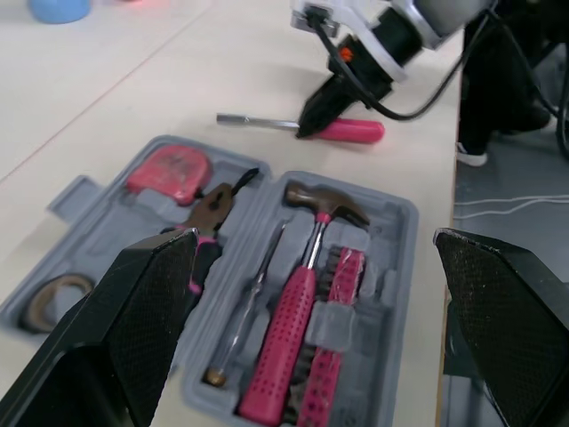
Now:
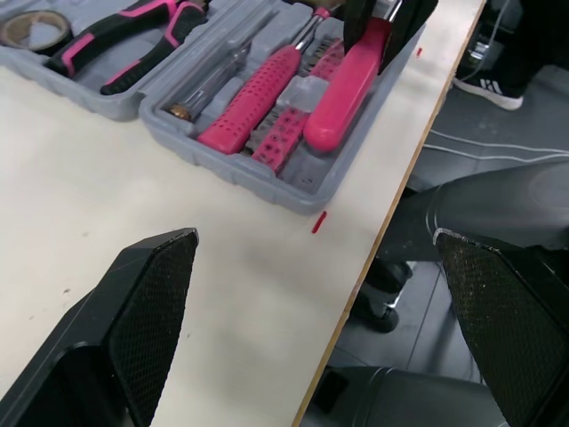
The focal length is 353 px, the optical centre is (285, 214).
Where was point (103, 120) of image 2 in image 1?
hidden
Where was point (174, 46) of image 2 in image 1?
[197, 294]
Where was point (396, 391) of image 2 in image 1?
out of view
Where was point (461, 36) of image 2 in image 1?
[447, 200]
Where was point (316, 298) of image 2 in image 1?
out of view
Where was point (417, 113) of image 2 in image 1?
[432, 307]
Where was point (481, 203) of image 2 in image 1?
hidden
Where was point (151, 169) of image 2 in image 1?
out of view
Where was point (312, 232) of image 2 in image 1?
out of view
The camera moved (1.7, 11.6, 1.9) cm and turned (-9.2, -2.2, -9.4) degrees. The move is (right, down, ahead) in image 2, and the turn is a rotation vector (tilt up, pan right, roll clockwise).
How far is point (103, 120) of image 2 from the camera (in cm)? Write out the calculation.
In image 1: hidden, so can't triangulate
Depth by eye ≈ 21.3 cm
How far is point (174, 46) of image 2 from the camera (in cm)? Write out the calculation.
In image 1: (197, 294)
Lens distortion: small
Corrected for the turn = (197, 294) rotated by (9.2, 2.2, 9.4) degrees = (206, 222)
Parallax in y = 222 - 46 = 176 px
Pixels from centre = 222 - 214 = 8 px
Depth = (focal length × move down - pixels from centre × move ahead) / parallax = (353 × 11.6 - 8 × 1.9) / 176 = (4094.8 - 15.2) / 176 = 4079.6 / 176 = 23.2 cm
